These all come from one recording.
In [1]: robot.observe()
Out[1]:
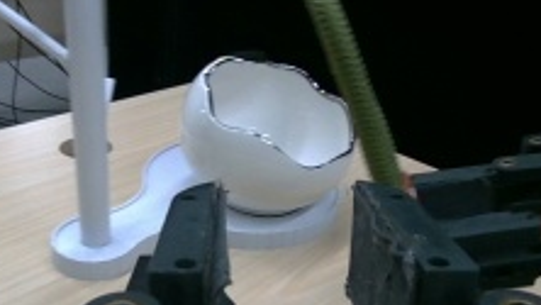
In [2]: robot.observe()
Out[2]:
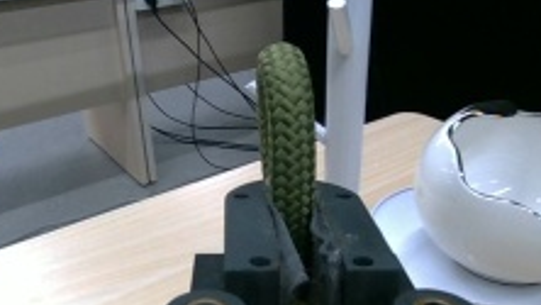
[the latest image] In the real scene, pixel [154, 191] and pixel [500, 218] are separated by 147.8 cm, point to point.
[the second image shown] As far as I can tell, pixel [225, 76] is 169.7 cm from the camera.
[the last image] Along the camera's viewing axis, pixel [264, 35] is 172.0 cm out.
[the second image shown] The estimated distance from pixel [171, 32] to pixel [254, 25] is 28.3 cm.
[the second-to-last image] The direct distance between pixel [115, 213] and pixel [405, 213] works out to 31.8 cm.
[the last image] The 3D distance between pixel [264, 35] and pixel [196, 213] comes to 131.9 cm.
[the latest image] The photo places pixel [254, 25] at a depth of 168.7 cm.
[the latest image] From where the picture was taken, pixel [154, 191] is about 170.1 cm away.
